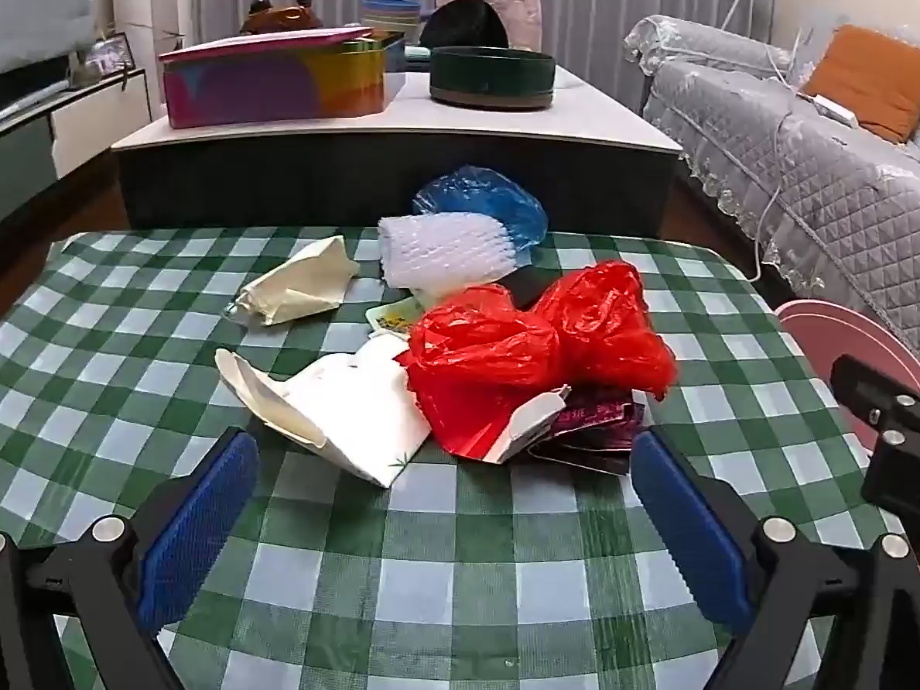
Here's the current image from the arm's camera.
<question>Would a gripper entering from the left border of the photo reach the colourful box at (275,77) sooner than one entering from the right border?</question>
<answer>yes</answer>
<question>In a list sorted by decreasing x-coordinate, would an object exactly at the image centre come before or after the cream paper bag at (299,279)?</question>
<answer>before</answer>
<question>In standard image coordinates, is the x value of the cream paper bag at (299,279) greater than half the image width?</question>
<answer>no</answer>
